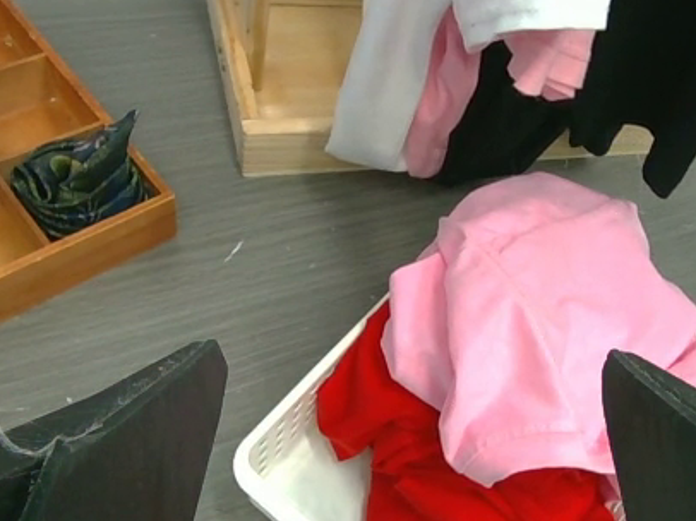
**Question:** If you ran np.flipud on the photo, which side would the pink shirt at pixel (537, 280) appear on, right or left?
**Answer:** Right

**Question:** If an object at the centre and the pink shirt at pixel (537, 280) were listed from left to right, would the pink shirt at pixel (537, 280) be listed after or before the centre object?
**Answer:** After

